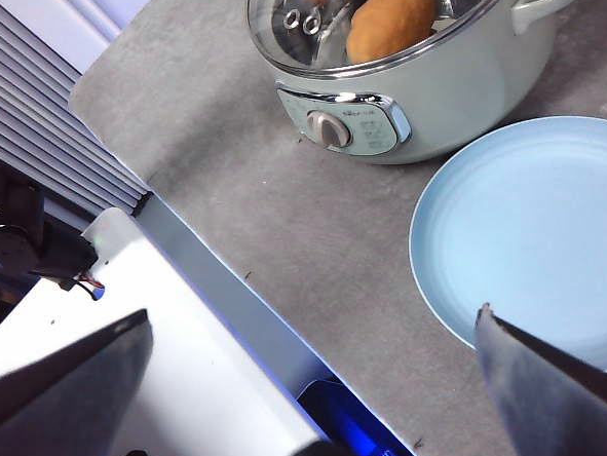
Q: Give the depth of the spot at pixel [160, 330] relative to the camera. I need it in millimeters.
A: 474 millimeters
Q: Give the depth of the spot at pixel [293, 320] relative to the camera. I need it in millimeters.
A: 416 millimeters
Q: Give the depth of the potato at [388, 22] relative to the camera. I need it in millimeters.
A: 379 millimeters
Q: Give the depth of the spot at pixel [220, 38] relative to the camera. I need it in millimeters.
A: 658 millimeters
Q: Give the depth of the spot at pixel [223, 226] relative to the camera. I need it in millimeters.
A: 503 millimeters
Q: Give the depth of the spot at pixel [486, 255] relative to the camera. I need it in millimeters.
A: 360 millimeters
